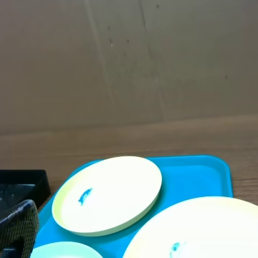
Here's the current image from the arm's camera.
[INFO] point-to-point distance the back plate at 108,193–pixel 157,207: 9.8 centimetres.
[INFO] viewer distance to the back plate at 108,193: 40.9 centimetres.
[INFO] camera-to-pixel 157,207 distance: 35.0 centimetres.
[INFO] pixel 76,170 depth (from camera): 48.4 centimetres.
